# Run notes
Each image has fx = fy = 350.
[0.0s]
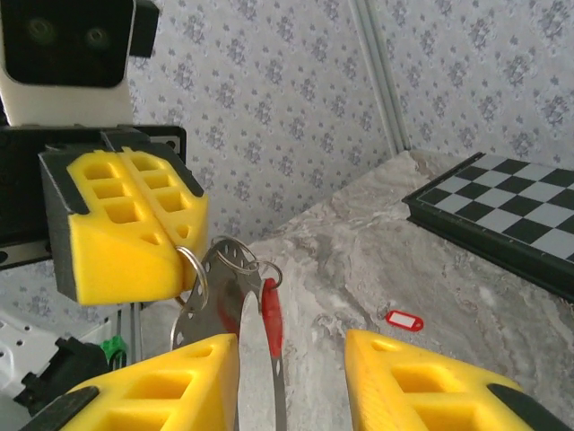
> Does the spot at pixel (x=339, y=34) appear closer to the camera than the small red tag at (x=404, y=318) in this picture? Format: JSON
{"value": false}
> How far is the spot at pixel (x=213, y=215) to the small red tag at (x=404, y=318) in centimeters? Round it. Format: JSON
{"value_cm": 47}
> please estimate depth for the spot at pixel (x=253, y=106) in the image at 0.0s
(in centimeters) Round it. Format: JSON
{"value_cm": 74}
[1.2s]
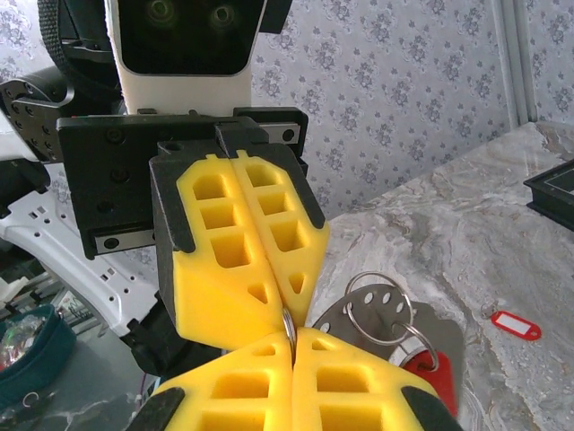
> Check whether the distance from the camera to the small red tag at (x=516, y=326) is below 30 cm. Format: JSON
{"value": false}
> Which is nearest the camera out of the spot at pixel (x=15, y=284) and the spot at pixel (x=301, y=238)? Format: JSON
{"value": "spot at pixel (x=301, y=238)"}
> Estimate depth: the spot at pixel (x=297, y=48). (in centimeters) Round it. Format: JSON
{"value_cm": 64}
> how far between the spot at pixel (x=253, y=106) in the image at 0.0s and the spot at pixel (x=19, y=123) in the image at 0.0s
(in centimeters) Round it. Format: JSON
{"value_cm": 62}
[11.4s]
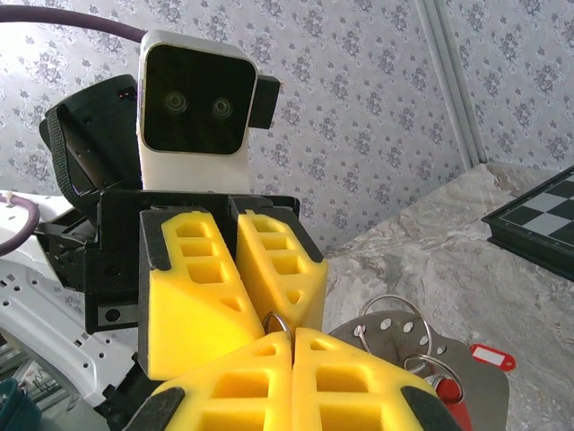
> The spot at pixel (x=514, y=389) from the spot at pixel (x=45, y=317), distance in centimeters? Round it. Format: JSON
{"value_cm": 51}
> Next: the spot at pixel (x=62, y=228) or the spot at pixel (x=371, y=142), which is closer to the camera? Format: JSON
{"value": "spot at pixel (x=62, y=228)"}
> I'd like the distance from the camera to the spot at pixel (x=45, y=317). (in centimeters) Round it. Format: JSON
{"value_cm": 40}
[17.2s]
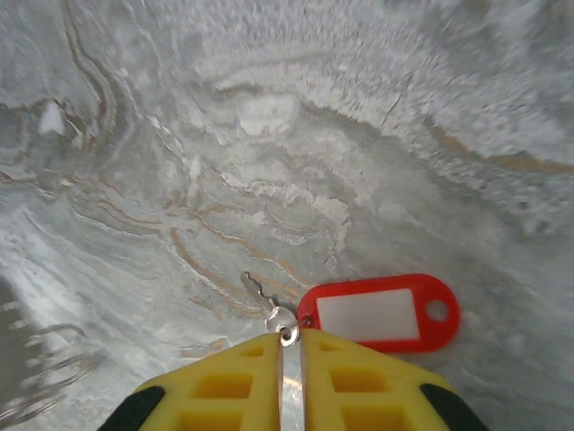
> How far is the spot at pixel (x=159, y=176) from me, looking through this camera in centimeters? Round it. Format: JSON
{"value_cm": 15}
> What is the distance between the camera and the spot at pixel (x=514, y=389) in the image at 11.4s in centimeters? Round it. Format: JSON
{"value_cm": 35}
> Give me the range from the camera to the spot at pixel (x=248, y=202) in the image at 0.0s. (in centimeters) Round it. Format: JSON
{"value_cm": 79}
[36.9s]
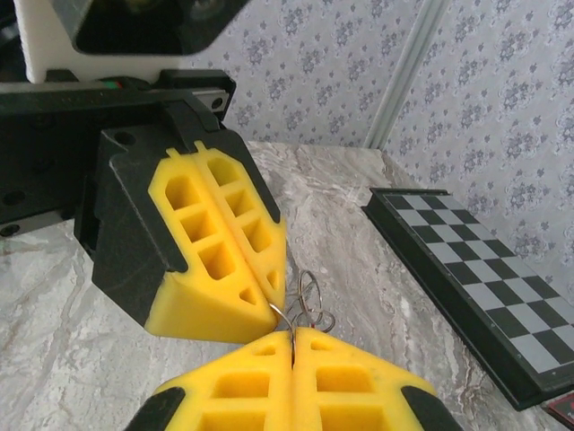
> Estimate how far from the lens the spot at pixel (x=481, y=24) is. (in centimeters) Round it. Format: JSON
{"value_cm": 65}
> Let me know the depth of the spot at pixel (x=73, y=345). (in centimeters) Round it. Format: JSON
{"value_cm": 31}
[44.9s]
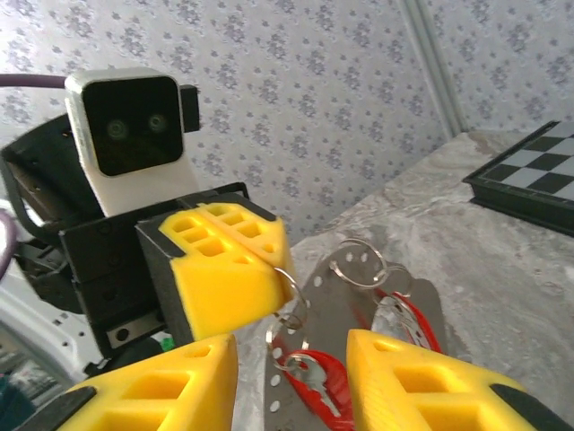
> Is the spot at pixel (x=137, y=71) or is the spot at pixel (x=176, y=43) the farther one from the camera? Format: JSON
{"value": "spot at pixel (x=176, y=43)"}
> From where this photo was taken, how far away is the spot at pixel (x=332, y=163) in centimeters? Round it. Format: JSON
{"value_cm": 79}
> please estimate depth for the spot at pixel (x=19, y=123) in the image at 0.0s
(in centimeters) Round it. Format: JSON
{"value_cm": 14}
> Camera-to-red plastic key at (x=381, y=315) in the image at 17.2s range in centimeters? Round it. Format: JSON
{"value_cm": 11}
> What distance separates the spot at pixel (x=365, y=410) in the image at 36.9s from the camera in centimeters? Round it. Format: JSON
{"value_cm": 6}
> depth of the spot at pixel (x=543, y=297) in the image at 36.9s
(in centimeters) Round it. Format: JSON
{"value_cm": 47}
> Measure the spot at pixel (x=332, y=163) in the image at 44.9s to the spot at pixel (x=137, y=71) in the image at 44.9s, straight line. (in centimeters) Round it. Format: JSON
{"value_cm": 65}
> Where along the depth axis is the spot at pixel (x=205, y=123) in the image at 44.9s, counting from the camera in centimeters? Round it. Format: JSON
{"value_cm": 69}
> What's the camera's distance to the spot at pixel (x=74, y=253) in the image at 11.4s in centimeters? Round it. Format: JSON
{"value_cm": 25}
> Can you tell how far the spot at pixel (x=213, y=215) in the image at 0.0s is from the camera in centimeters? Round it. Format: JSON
{"value_cm": 77}
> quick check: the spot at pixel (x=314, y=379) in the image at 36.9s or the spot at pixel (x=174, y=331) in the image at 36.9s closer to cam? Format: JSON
{"value": "spot at pixel (x=314, y=379) in the image at 36.9s"}
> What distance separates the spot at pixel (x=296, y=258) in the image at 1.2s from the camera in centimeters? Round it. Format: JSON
{"value_cm": 10}
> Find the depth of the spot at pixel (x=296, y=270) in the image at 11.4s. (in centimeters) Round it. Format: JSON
{"value_cm": 12}
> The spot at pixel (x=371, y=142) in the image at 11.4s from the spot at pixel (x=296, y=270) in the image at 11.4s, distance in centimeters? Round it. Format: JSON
{"value_cm": 70}
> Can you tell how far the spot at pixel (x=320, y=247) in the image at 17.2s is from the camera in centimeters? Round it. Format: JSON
{"value_cm": 12}
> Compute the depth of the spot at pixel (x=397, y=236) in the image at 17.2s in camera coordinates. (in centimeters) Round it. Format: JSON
{"value_cm": 11}
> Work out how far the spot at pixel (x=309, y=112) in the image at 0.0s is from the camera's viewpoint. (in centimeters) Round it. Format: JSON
{"value_cm": 79}
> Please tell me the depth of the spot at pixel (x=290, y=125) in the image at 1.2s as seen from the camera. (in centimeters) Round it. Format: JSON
{"value_cm": 16}
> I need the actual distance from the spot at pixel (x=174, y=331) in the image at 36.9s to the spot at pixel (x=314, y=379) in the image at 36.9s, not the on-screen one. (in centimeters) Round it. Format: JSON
{"value_cm": 6}
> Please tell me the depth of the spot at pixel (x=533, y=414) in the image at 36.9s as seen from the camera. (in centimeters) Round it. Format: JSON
{"value_cm": 37}
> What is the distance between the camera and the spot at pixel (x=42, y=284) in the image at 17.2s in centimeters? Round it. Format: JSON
{"value_cm": 18}
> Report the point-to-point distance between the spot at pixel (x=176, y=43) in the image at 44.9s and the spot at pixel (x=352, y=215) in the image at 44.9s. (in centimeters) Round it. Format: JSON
{"value_cm": 47}
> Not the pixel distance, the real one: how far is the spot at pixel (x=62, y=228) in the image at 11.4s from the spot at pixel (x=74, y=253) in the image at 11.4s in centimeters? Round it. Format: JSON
{"value_cm": 3}
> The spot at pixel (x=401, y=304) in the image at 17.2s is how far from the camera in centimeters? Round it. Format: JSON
{"value_cm": 10}
